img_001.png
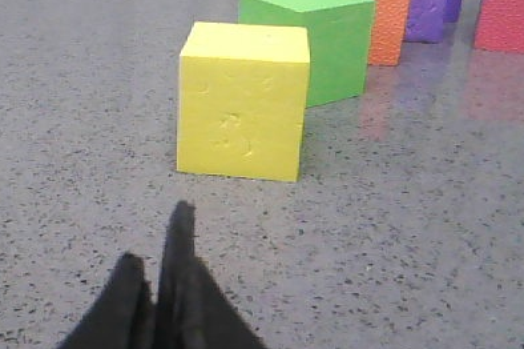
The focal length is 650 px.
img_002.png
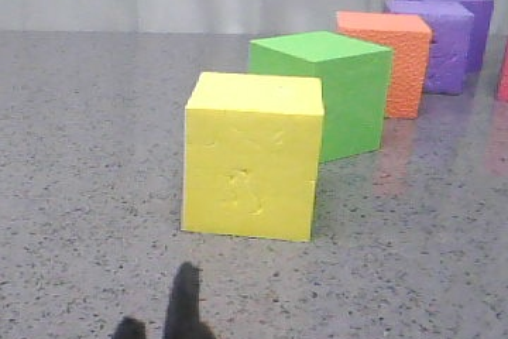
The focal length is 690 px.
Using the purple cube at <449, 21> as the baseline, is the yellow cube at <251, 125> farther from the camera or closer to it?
closer
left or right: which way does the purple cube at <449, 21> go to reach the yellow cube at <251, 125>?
left
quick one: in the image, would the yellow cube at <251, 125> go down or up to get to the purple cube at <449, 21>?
up
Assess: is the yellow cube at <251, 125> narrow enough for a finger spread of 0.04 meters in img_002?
no
